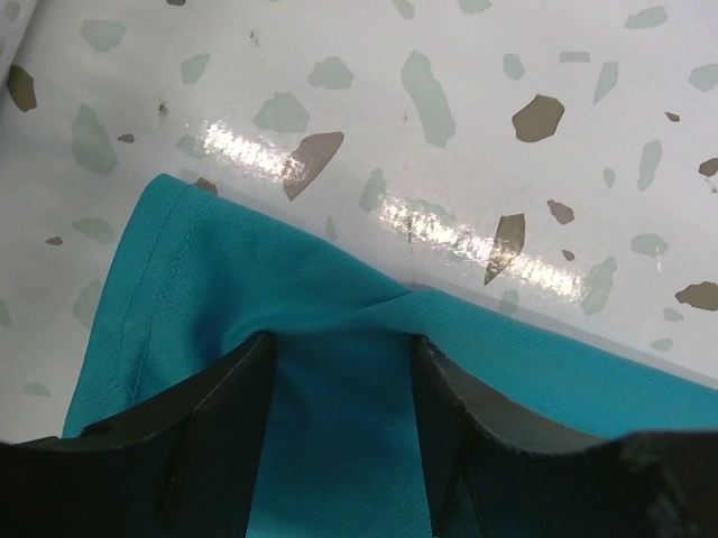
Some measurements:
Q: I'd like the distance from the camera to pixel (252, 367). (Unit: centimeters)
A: approx. 11.6 centimeters
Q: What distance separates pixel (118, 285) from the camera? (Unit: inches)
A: approx. 5.5 inches
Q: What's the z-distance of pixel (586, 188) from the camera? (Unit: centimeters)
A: approx. 15.3 centimeters
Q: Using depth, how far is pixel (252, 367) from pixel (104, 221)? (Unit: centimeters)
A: approx. 7.6 centimeters
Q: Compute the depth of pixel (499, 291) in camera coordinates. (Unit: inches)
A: approx. 6.1 inches
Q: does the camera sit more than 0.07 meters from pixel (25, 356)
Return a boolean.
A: true
